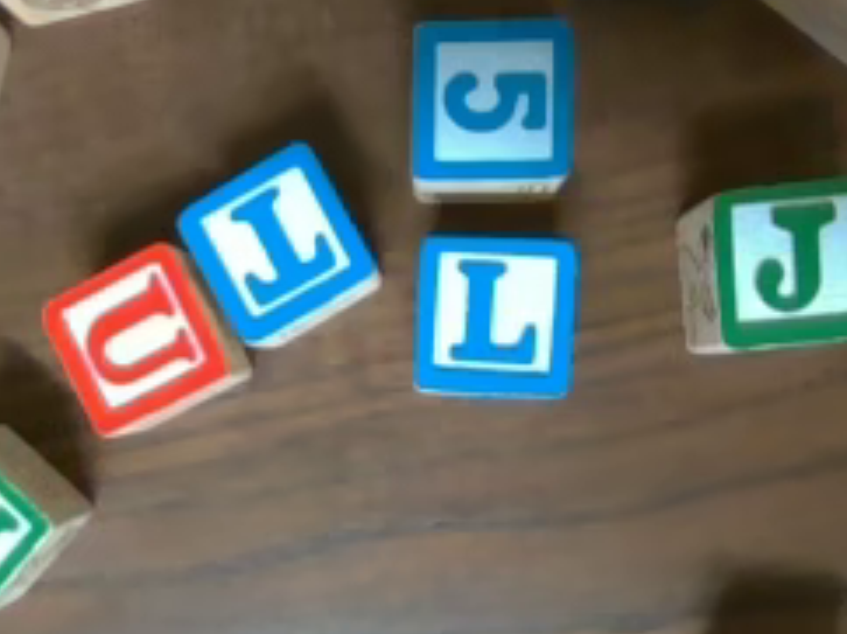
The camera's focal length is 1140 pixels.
[request] Moving the cube @ (x=775, y=243) toward the red-printed block @ (x=145, y=348): is that a move to the left or to the right in this view?
[reply] left
[request] In this gripper camera view, is the red-printed block @ (x=145, y=348) too wide to fit between fingers that open to 2 cm? (yes/no)
[reply] yes
[request] is the cube @ (x=775, y=243) down or up from the red-printed block @ (x=145, y=348) in the frame
[reply] up
